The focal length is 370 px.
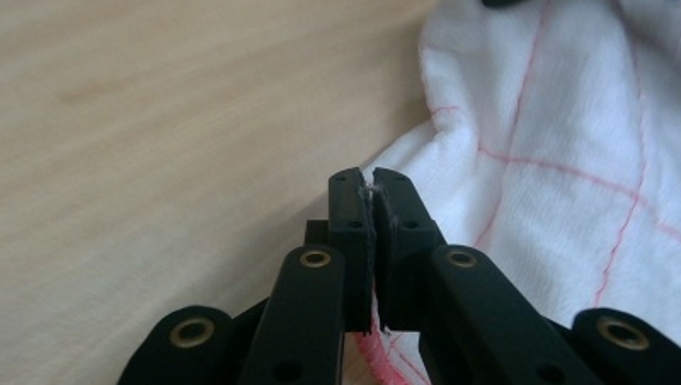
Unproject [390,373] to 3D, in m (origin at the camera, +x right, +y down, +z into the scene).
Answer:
(0.014, 0.050, 0.102)

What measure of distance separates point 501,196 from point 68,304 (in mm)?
152

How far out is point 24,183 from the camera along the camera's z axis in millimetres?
131

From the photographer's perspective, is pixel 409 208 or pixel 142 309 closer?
pixel 409 208

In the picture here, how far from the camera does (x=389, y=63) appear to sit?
0.18 m

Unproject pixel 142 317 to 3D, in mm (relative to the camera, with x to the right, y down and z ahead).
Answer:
(-65, 41, 118)

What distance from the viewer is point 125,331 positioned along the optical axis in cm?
11.6

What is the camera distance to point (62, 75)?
0.15m

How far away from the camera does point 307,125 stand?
0.521 ft

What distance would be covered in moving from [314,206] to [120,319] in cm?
7.5

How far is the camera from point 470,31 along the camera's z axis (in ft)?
0.56

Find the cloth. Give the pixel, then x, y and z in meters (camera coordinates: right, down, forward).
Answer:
(567,154), at (0.093, -0.016, 0.153)

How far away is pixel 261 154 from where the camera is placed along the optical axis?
15.0 cm

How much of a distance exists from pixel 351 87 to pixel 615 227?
0.12m

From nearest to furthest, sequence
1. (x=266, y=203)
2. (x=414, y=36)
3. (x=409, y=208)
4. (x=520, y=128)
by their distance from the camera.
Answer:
(x=409, y=208) → (x=266, y=203) → (x=520, y=128) → (x=414, y=36)

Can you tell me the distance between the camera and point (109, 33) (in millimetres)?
166

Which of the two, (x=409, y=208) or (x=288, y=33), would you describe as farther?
(x=288, y=33)

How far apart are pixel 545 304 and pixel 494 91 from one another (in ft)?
0.32
